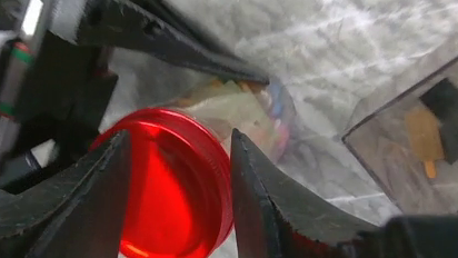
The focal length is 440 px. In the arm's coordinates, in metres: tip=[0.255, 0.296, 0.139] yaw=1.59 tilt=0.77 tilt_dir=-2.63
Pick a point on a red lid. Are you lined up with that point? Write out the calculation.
Red lid: pixel (179, 210)
Where the gripper would land if lowered vertically: (191, 131)
Gap right in the picture: about -0.004 m
Gap up in the picture: about -0.030 m
Picture right, in the arm's axes = (cos(yaw), sin(yaw)) = (cos(1.59), sin(1.59)) = (-0.019, 1.000)
Picture up, in the arm's axes = (-sin(yaw), cos(yaw)) = (-1.000, -0.019)
Move = gap right * picture right + gap up * picture up = -0.004 * (-0.019, 1.000) + (-0.030) * (-1.000, -0.019) = (0.030, -0.003) m
Target = tip + move = (0.255, 0.296) + (0.030, -0.003) = (0.285, 0.293) m
Length of the move = sqrt(0.030^2 + (-0.003)^2) = 0.030 m
Lined up (within 0.02 m)? 0.030 >= 0.02, so no
